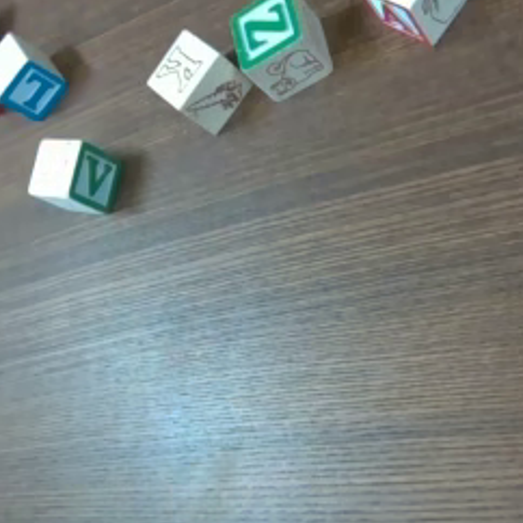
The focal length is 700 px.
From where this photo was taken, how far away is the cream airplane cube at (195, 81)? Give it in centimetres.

about 30.4 centimetres

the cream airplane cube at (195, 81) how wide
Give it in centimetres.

about 3.9 centimetres

